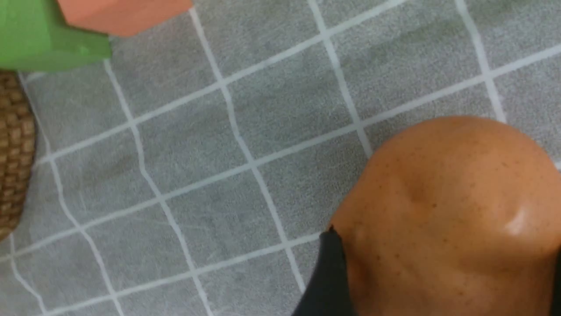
distance from camera to point (546,71)? Roughly is fine. Answer in a sentence. The depth of point (546,71) is 141 millimetres.
Point (329,119) or point (25,96): which one is nearer the camera? Answer in a sentence. Between point (329,119) and point (25,96), the lens is nearest to point (329,119).
What is the depth value of point (525,111)? Roughly is fine. Answer in a sentence. The picture puts point (525,111) at a depth of 145 millimetres.
Which one is more distant from the lens: point (193,188) or point (520,29)? Answer in a sentence. Between point (520,29) and point (193,188), the one that lies farther from the camera is point (193,188).
distance from camera to point (258,233)? Roughly is fine. Answer in a sentence. The camera sees point (258,233) at a depth of 179 millimetres.
How far is point (546,71) away from point (25,96)? Roughly is fine. Answer in a sentence. Going straight from point (546,71) to point (25,96) covers 227 millimetres.
Point (520,29) to point (258,233), how far? Roughly is fine. Answer in a sentence. A string stretched from point (520,29) to point (258,233) would measure 129 millimetres.
